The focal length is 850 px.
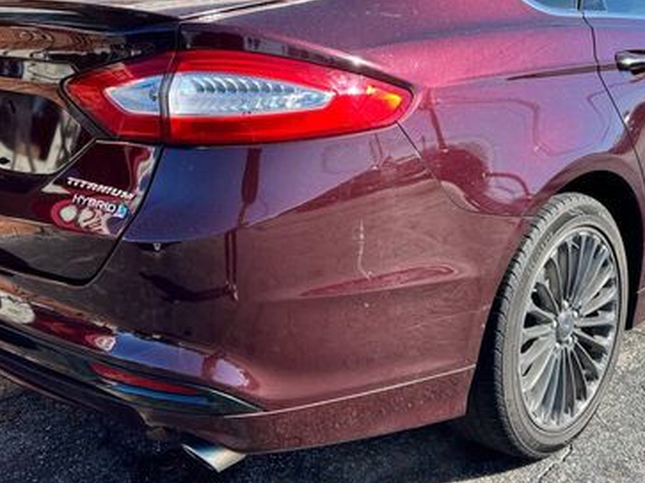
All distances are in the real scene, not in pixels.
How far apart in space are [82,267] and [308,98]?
61 centimetres

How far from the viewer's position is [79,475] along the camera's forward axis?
8.29ft

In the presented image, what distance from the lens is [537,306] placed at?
2.36 meters

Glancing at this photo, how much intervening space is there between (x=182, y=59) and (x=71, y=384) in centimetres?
76

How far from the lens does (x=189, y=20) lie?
1.74 meters

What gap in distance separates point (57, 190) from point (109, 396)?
18.2 inches

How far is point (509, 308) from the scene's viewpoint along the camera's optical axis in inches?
85.6

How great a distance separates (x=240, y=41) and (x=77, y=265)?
0.60 m

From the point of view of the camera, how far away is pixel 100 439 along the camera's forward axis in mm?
2710

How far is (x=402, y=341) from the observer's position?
6.44ft

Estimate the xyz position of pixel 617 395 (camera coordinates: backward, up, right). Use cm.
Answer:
(-291, -52, 101)

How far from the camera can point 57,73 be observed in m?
1.87

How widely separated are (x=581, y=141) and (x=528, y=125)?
0.78 feet

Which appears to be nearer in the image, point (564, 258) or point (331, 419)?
point (331, 419)

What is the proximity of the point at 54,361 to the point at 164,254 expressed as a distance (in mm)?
426

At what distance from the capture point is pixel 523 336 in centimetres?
228

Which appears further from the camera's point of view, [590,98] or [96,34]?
[590,98]

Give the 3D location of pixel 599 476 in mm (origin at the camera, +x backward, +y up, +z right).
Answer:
(-2447, -671, 792)

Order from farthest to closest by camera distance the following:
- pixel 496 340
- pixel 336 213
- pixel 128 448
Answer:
pixel 128 448, pixel 496 340, pixel 336 213

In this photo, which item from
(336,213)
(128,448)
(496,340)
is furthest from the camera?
(128,448)

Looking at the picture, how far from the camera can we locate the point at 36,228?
1952 millimetres

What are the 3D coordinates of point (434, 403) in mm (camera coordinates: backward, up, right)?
(-2092, -394, 273)
